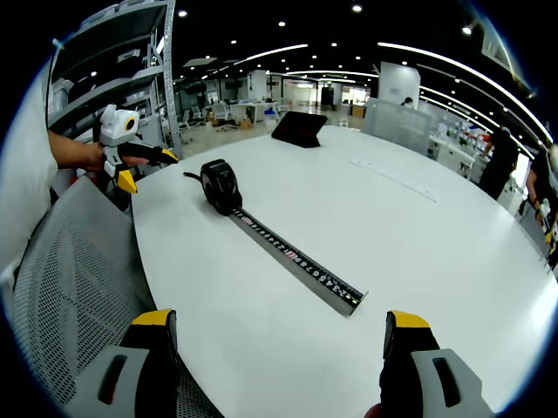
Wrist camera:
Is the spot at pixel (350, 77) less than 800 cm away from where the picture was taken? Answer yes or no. Yes.
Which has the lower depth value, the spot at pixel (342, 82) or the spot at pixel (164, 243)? spot at pixel (164, 243)
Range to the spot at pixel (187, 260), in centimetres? 22.6
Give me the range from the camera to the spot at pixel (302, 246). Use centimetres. 24.7
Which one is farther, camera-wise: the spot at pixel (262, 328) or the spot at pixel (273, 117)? spot at pixel (273, 117)
